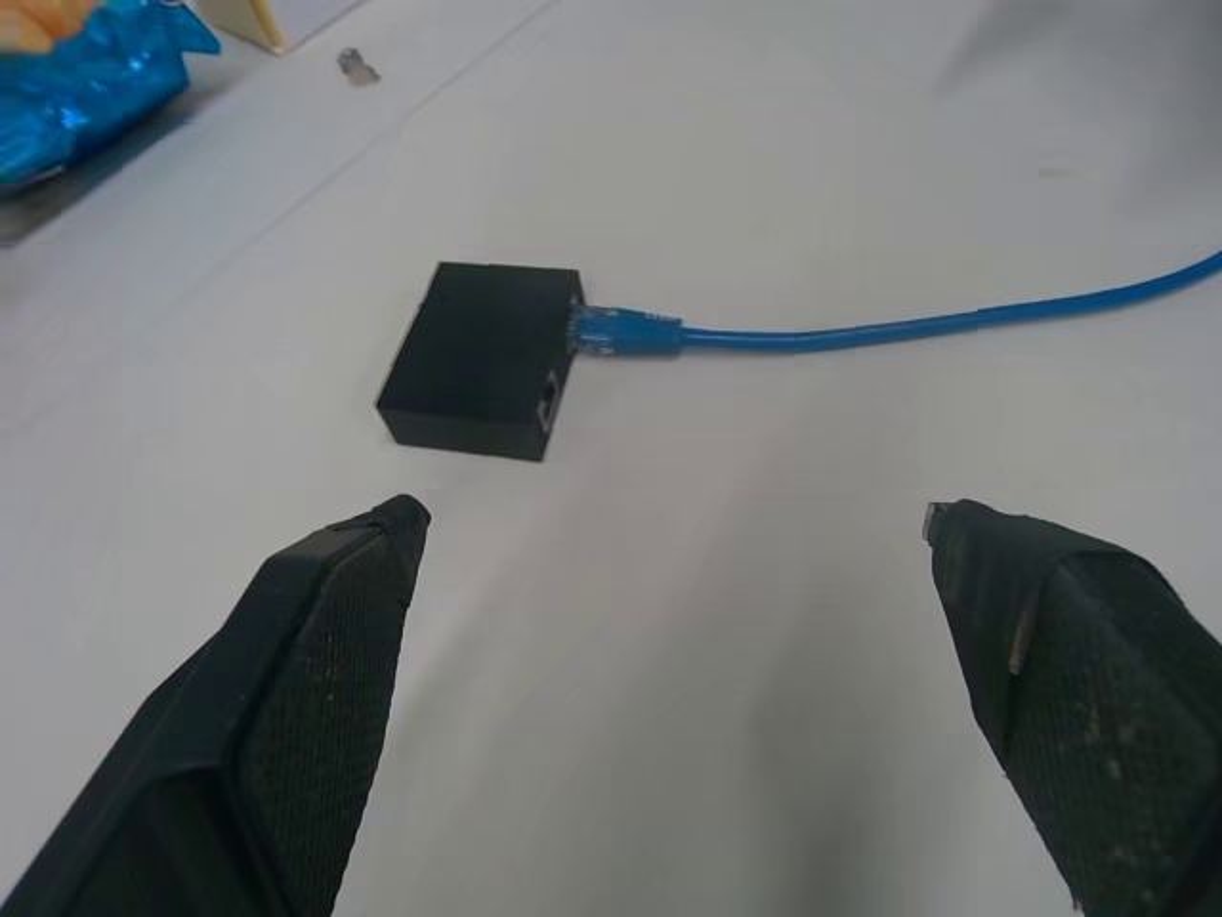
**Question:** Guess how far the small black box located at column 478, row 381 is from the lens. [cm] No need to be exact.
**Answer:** 20 centimetres

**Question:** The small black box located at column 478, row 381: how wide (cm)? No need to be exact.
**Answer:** 5 centimetres

